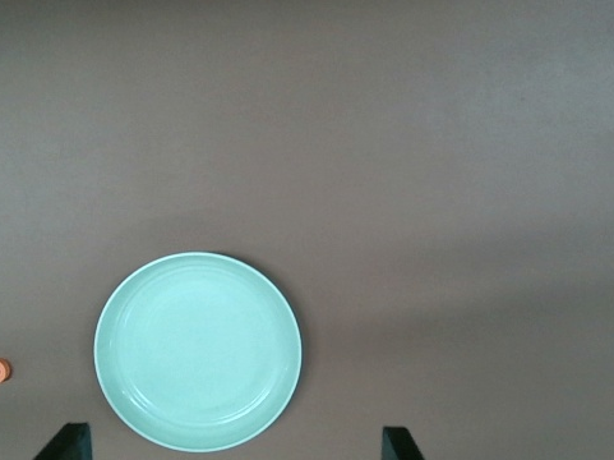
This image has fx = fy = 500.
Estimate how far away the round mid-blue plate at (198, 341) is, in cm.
48.3
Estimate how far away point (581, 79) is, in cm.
47.0
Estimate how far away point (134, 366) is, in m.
0.49
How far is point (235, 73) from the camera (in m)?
0.47
